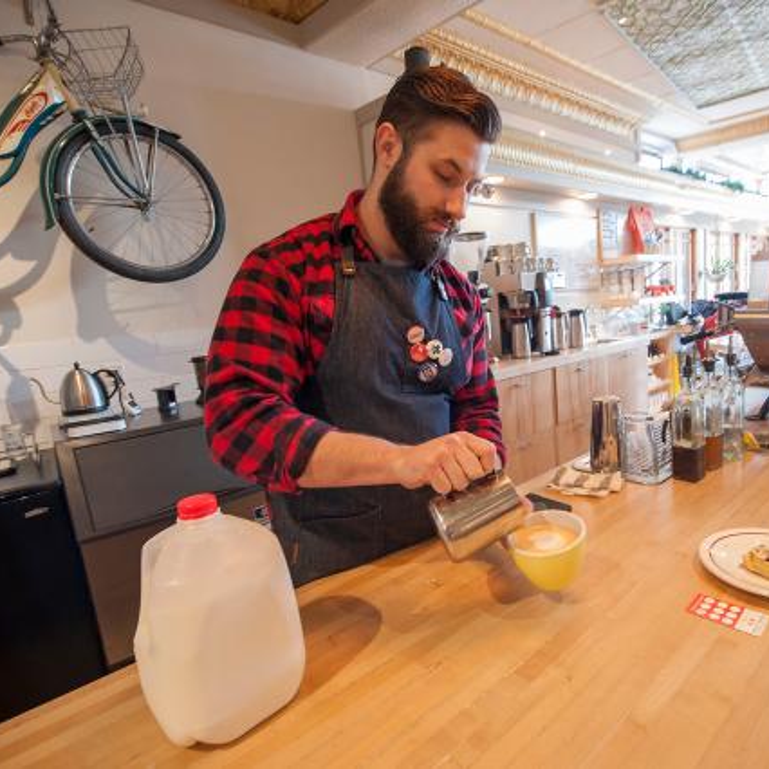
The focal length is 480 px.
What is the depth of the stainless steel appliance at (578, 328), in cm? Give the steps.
Opposite edges: (576, 308), (576, 349)
True span parallel to the image plane ≈ 33.5 cm
Apparent span = 349 − 308 = 41 px
Depth = focal length × true span ÷ apparent span = 480 × 33.5 ÷ 41 = 392.2 cm
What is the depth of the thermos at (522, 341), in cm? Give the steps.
Opposite edges: (520, 320), (522, 358)
True span parallel to the image plane ≈ 28.8 cm
Apparent span = √((522 − 520)² + (358 − 320)²) = 38 px
Depth = focal length × true span ÷ apparent span = 480 × 28.8 ÷ 38 = 363.8 cm
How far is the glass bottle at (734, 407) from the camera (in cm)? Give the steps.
Opposite edges: (733, 354), (733, 461)
True span parallel to the image plane ≈ 32.4 cm
Apparent span = 461 − 354 = 107 px
Depth = focal length × true span ÷ apparent span = 480 × 32.4 ÷ 107 = 145.3 cm
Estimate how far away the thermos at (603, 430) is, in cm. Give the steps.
Opposite edges: (605, 396), (605, 472)
True span parallel to the image plane ≈ 21.4 cm
Apparent span = 472 − 396 = 76 px
Depth = focal length × true span ÷ apparent span = 480 × 21.4 ÷ 76 = 135.2 cm
